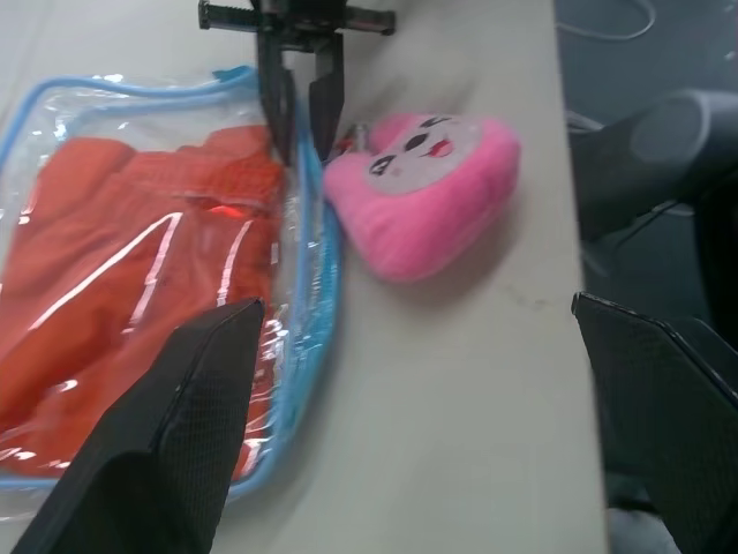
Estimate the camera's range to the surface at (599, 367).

~9 centimeters

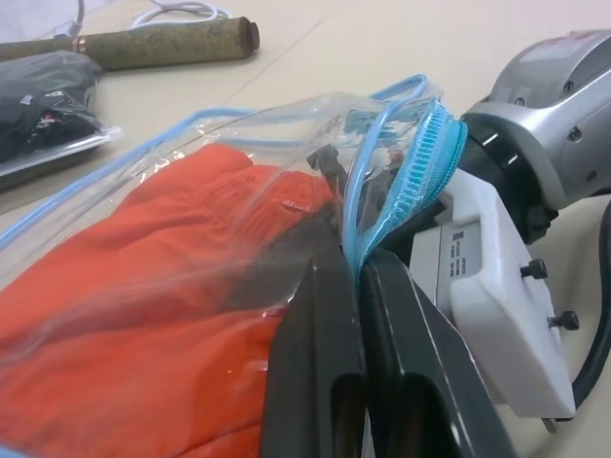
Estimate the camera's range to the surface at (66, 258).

~19 centimeters

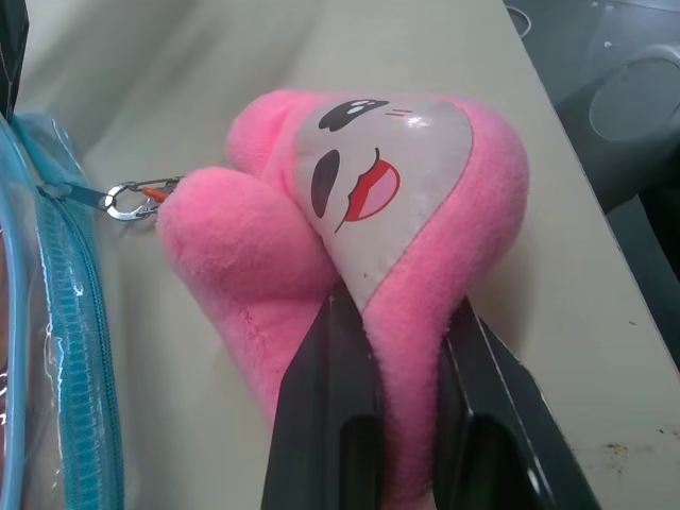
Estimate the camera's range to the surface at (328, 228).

~8 centimeters

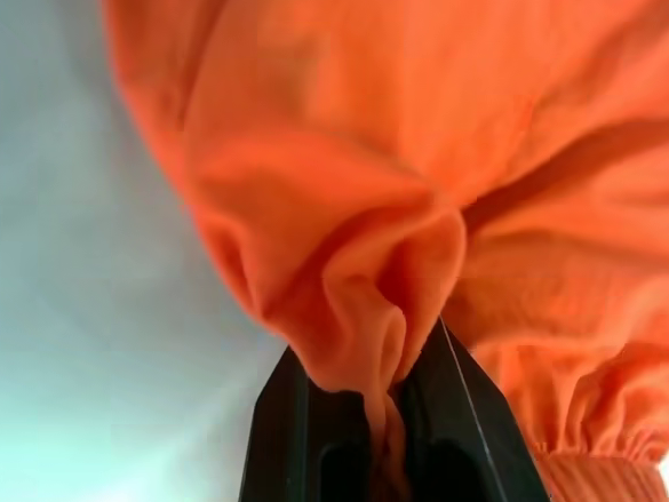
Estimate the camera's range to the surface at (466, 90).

~8 centimeters

